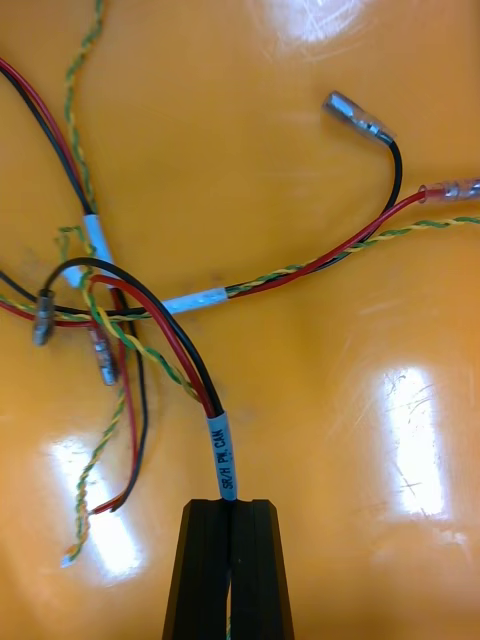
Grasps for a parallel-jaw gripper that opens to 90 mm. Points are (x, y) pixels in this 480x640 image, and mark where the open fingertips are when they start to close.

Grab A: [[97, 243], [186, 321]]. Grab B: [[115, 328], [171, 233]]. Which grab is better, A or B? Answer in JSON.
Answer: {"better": "B", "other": "finger_hits_object"}

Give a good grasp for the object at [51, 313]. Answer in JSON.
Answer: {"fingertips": [[189, 426], [239, 261]]}

